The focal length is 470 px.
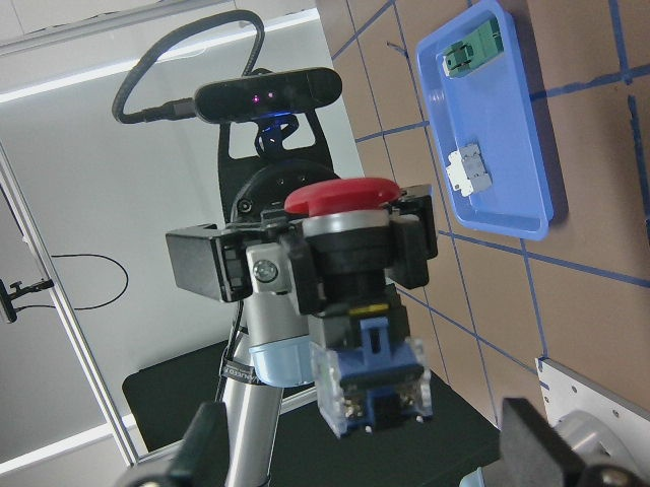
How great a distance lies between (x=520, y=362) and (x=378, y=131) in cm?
63.2

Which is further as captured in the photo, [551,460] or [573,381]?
[573,381]

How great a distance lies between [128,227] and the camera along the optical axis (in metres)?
2.061

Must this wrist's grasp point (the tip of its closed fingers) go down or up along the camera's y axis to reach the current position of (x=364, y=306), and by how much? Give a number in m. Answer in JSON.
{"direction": "up", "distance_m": 0.038}

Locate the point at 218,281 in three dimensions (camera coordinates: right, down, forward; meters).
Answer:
(-0.044, 0.015, 0.190)

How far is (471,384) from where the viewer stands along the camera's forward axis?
1.146m

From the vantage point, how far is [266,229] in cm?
18.0

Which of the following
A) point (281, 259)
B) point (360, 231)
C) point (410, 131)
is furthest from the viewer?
point (410, 131)

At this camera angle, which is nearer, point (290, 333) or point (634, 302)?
point (290, 333)

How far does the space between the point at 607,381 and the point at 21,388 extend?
2324mm

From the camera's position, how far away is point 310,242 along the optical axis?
152 millimetres

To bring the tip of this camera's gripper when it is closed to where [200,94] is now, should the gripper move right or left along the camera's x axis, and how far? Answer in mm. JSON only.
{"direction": "left", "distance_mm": 80}

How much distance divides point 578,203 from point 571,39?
20.1 centimetres

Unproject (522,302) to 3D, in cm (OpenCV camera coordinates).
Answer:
(33.6, 10.2, 81.3)

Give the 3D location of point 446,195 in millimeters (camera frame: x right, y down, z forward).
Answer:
(240, -97, 951)

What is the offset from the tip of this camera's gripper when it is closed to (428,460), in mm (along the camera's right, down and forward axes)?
(343, 705, 1500)

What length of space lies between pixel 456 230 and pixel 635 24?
539 mm

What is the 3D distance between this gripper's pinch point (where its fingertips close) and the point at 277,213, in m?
0.086

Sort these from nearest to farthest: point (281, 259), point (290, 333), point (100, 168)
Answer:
point (281, 259), point (290, 333), point (100, 168)

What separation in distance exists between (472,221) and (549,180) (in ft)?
0.680

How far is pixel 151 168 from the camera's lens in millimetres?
2023

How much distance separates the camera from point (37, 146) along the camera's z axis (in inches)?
75.40

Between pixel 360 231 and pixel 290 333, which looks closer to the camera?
pixel 360 231

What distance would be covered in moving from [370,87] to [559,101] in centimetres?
62.1

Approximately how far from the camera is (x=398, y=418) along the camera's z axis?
0.139 meters

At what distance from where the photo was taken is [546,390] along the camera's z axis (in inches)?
32.11

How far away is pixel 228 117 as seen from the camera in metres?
0.262
